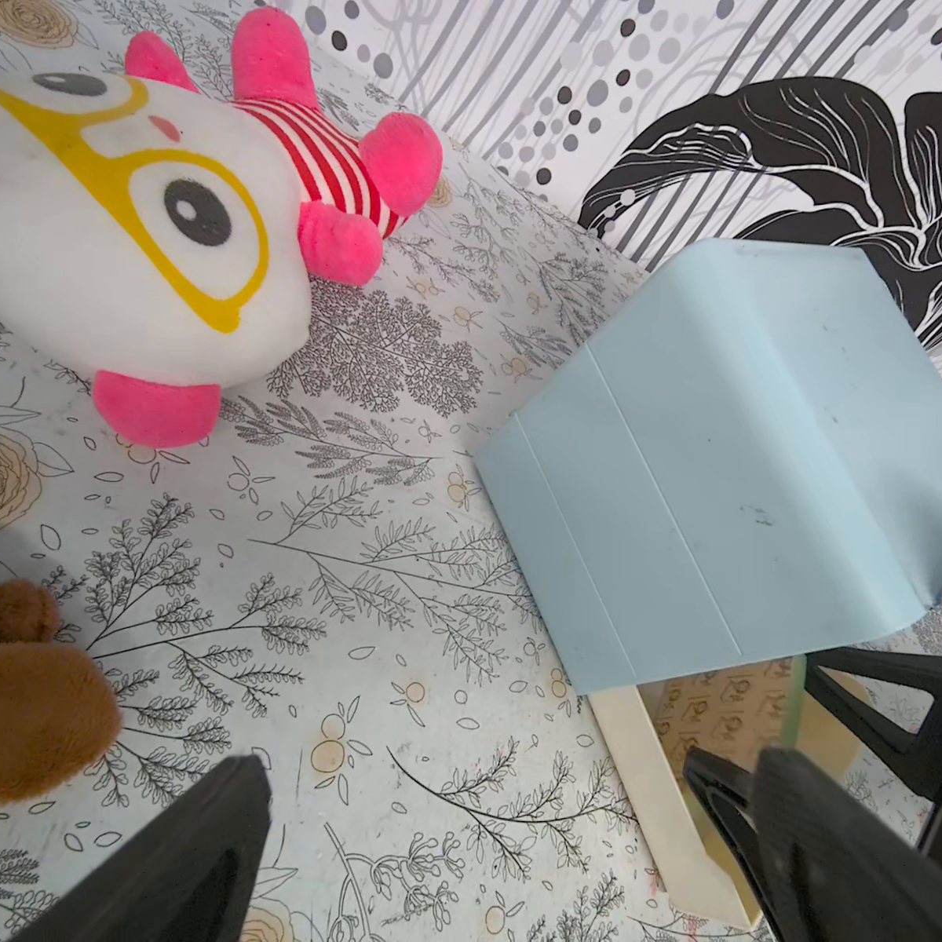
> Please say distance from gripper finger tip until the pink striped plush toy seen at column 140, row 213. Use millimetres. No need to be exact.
193 millimetres
